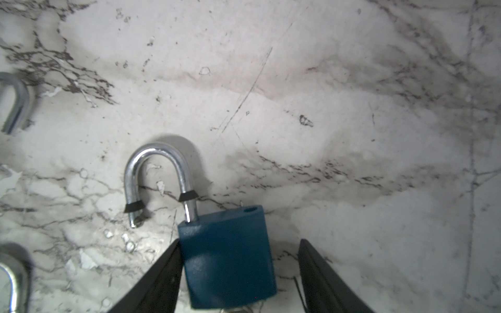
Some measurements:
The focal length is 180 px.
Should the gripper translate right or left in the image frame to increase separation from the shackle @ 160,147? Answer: right
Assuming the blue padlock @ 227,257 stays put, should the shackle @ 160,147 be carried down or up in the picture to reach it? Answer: down
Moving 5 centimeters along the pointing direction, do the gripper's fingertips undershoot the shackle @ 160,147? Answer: no
